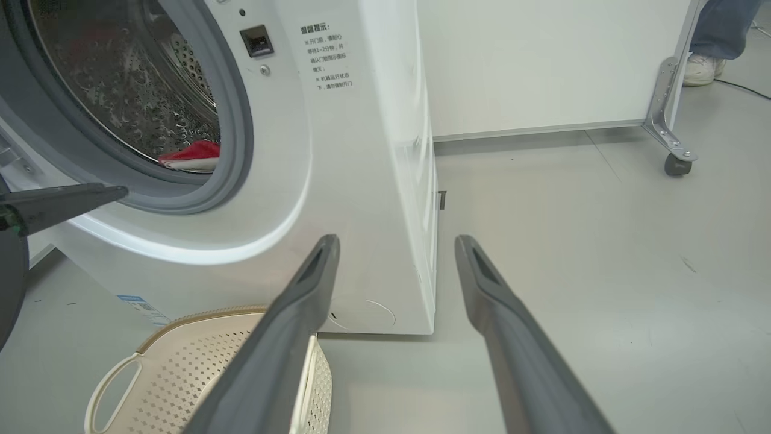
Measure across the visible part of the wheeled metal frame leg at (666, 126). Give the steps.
True size ≈ 23.9 cm
Endpoints: (657, 76), (676, 175)
Size in pixels = sqrt((676 - 657)^2 + (175 - 76)^2) = 101 px
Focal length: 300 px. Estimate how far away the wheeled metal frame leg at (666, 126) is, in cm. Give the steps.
Depth = focal length * true size / size in pixels = 300 * 23.9 / 101 = 71.0 cm
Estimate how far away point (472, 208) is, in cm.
74.7
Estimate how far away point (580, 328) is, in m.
0.47
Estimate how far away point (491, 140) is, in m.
0.97
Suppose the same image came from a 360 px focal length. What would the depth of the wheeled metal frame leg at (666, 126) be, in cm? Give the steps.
Depth = focal length * true size / size in pixels = 360 * 23.9 / 101 = 85.2 cm
